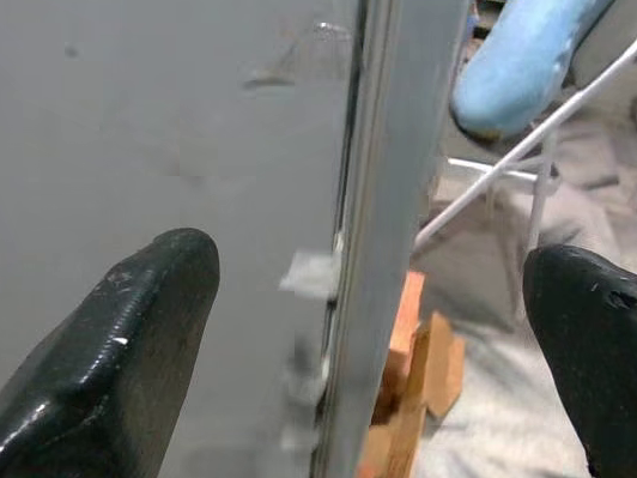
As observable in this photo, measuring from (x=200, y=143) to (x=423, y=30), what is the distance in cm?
11.9

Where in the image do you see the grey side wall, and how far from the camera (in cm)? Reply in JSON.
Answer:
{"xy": [152, 126], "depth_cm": 24.4}

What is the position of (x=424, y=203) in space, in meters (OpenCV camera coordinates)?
(0.054, -0.018, 0.244)

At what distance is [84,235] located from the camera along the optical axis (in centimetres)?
30.8

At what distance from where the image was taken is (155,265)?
0.08 meters

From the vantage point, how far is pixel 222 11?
7.81 inches

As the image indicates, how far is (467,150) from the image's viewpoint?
91.9cm

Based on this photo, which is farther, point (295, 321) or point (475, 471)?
point (475, 471)

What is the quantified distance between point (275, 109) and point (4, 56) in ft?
0.45

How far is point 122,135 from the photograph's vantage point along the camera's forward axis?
25.2cm

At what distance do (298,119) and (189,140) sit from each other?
0.06 meters

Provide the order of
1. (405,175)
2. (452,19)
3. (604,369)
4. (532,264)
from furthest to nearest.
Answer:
(405,175), (452,19), (532,264), (604,369)

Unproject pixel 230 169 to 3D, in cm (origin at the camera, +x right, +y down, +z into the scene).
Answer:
(-4.5, -3.5, 24.9)

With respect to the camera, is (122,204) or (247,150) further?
(122,204)

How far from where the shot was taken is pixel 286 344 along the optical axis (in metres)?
0.34

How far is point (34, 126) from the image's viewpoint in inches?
10.28

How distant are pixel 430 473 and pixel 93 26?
2.805 feet

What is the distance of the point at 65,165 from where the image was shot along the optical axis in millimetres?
274
